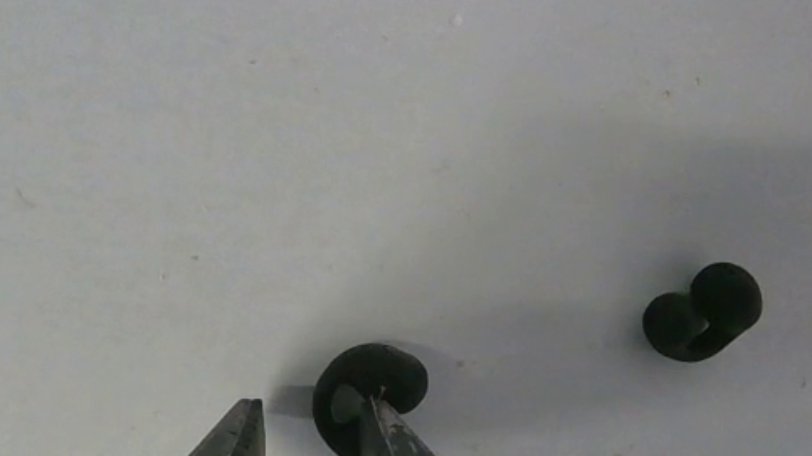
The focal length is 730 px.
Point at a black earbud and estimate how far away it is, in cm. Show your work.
Position in the image: (696, 320)
Edges: (653, 346), (756, 282)
Size in pixels = sqrt((756 - 653)**2 + (346 - 282)**2) = 121 px
Real size ~ 2.7 cm
Depth = focal length * real size / size in pixels = 730 * 2.7 / 121 = 16.3 cm
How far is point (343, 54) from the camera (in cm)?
14.4
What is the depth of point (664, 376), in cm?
18.1
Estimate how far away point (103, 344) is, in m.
0.15
